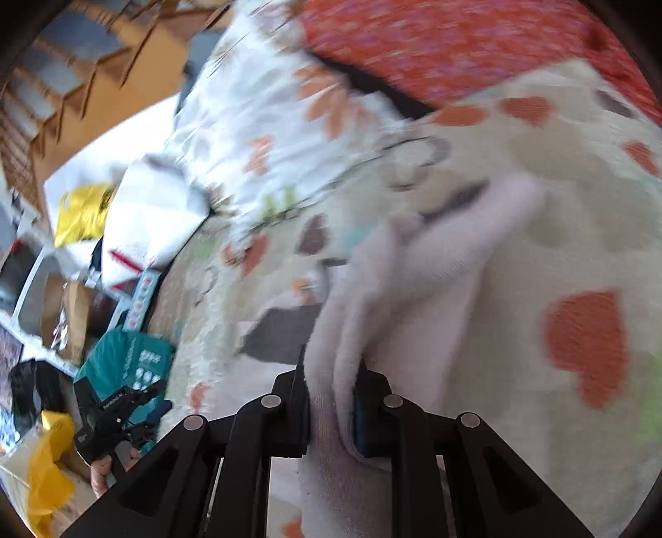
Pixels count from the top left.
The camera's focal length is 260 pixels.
What depth does the camera see point <198, 139> at? Tell me briefly.
Answer:
Depth: 436 millimetres.
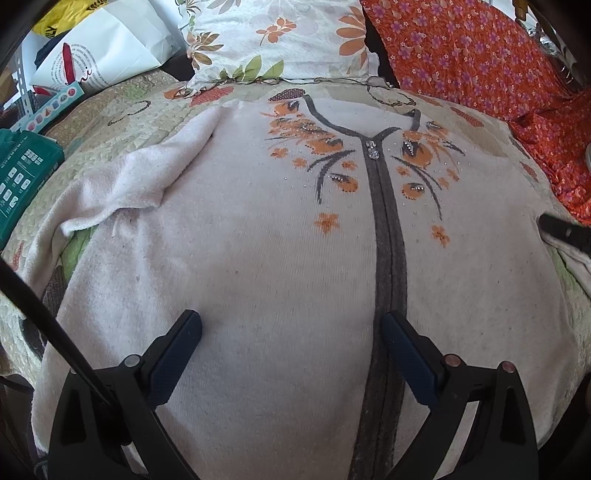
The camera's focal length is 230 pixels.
What depth does the camera see the pale pink sweater at pixel <259, 259> at? Tell me briefly.
Answer:
Depth: 134 millimetres.
